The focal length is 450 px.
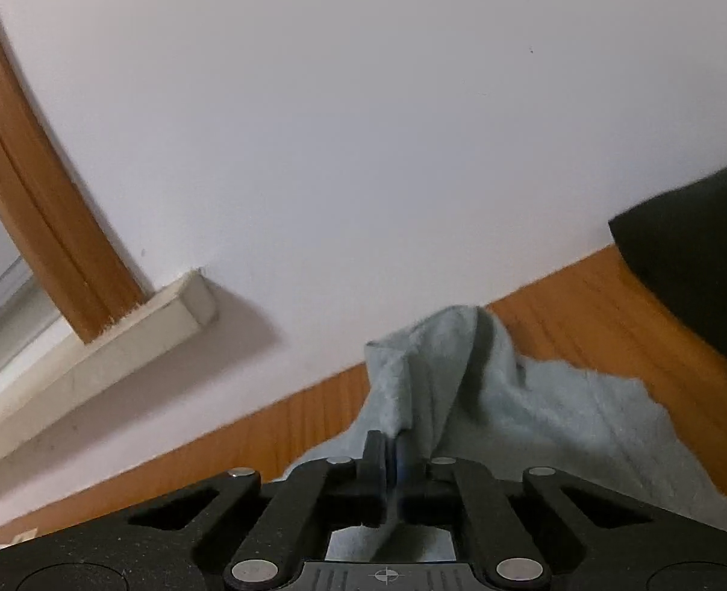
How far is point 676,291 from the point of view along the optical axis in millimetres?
192

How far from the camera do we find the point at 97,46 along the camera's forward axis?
206 millimetres

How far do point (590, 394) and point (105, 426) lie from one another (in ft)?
1.137

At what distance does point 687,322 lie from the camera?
182 mm

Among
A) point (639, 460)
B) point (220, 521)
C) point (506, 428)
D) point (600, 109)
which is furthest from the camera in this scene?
point (600, 109)

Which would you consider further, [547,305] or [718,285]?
[547,305]

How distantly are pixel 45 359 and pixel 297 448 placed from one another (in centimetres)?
24.0

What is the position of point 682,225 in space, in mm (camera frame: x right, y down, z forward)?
(178, -44, 206)

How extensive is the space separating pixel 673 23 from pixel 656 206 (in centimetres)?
14.3

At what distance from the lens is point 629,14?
21.4cm

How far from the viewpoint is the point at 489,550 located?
0.058 meters

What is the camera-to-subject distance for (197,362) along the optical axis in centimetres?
29.5

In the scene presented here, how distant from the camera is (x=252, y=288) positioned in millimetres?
276

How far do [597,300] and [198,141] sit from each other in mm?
247

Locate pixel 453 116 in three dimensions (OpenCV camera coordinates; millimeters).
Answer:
(51, -104, 242)

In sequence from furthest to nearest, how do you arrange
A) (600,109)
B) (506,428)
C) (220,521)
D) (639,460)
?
(600,109), (506,428), (639,460), (220,521)

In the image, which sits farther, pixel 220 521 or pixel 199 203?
pixel 199 203

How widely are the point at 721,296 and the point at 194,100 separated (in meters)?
0.294

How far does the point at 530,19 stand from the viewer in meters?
0.219

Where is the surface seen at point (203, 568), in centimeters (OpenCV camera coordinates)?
(-2.7, 4.3, 5.9)

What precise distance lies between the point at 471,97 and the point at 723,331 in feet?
0.603

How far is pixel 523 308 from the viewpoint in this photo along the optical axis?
26.3 cm
